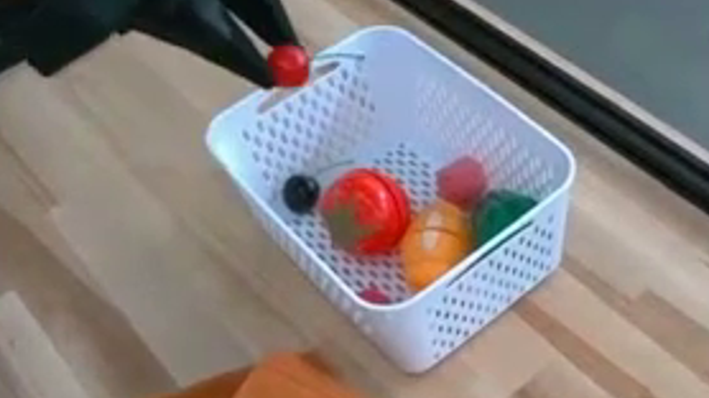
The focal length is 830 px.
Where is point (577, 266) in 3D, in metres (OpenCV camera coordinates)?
(0.139, 0.041, 0.505)

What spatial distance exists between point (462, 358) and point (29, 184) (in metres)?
0.36

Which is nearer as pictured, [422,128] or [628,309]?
[628,309]

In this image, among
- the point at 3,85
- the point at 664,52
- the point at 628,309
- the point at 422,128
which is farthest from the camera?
the point at 664,52

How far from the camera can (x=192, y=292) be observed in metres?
0.56

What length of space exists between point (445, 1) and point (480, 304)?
0.31 meters

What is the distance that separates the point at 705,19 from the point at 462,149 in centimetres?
160.9

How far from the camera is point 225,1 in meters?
0.47

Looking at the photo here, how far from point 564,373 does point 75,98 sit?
0.46 metres

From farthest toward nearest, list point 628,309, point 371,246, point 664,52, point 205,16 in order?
point 664,52 → point 371,246 → point 628,309 → point 205,16

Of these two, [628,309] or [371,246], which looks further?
[371,246]

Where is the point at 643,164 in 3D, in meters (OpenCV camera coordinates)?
(0.195, -0.025, 0.544)

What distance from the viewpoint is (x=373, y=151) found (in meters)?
0.60

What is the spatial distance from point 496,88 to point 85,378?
1.123 feet

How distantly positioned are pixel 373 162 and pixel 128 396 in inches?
8.70

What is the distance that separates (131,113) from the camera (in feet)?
2.27

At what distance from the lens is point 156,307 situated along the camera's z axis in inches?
21.95

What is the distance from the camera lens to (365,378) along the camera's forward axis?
487 mm

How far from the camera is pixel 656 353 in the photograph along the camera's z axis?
0.45 m

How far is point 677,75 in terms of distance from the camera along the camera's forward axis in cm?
180.8

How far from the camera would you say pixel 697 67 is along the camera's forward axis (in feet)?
5.95

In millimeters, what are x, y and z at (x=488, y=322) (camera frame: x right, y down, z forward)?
(80, 73, 486)

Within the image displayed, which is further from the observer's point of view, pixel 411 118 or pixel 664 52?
pixel 664 52
